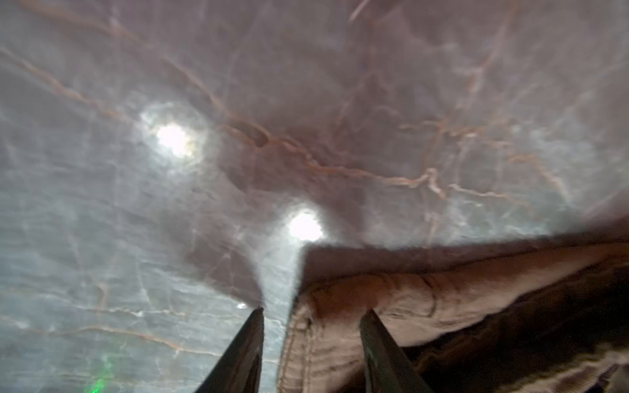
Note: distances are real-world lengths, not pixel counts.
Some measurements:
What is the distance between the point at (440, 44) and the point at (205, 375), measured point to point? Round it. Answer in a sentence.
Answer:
A straight line from the point at (440, 44) to the point at (205, 375) would be 17 centimeters long.
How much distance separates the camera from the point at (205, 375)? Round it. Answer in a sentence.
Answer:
In camera coordinates, the point at (205, 375) has a depth of 12 centimeters.
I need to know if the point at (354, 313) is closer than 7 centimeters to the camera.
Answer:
No.
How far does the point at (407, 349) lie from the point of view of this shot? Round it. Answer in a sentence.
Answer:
In this image, the depth of the point at (407, 349) is roughly 12 centimeters.
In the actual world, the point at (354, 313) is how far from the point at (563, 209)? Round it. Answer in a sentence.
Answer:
The Euclidean distance from the point at (354, 313) to the point at (563, 209) measures 10 centimeters.
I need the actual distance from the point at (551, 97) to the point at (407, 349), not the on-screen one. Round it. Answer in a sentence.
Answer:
The distance from the point at (551, 97) to the point at (407, 349) is 12 centimeters.
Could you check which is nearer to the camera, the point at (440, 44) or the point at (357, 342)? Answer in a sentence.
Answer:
In the comparison between the point at (440, 44) and the point at (357, 342), the closer to the camera is the point at (440, 44).
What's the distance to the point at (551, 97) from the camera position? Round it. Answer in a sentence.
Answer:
In camera coordinates, the point at (551, 97) has a depth of 7 centimeters.
